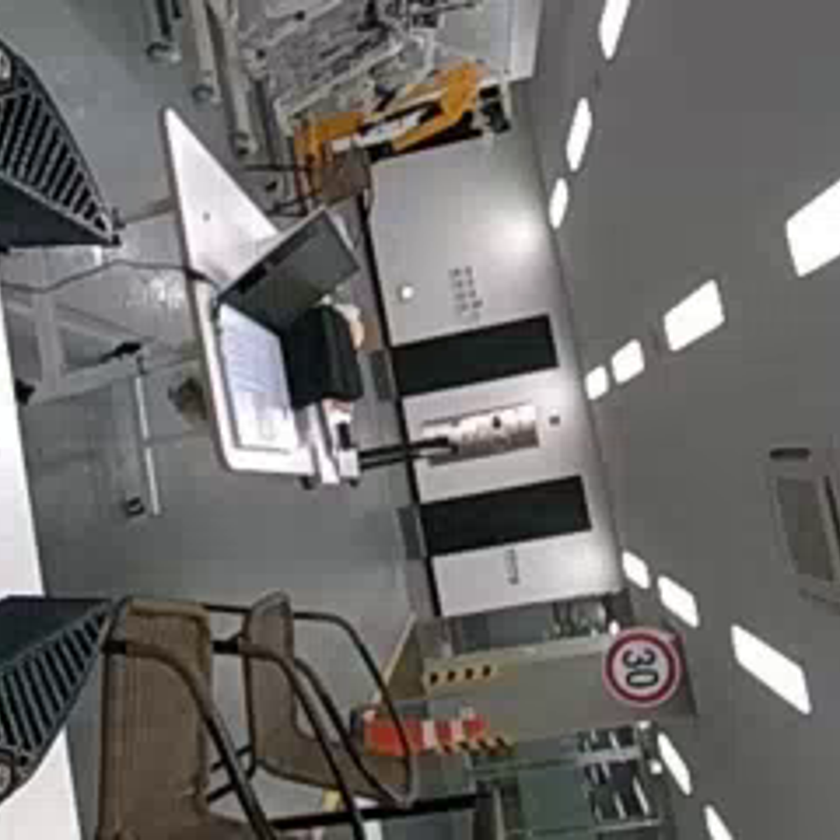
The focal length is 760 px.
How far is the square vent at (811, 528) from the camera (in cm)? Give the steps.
True span ~ 81.0 cm
Endpoints: (798, 445), (824, 601)
Span in pixels = sqrt((824 - 798)**2 + (601 - 445)**2) = 158 px
Distance = focal length * true span / span in pixels = 760 * 81.0 / 158 = 389.6 cm
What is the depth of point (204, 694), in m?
1.134
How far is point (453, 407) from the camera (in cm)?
906.3
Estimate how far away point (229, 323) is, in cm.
125.4
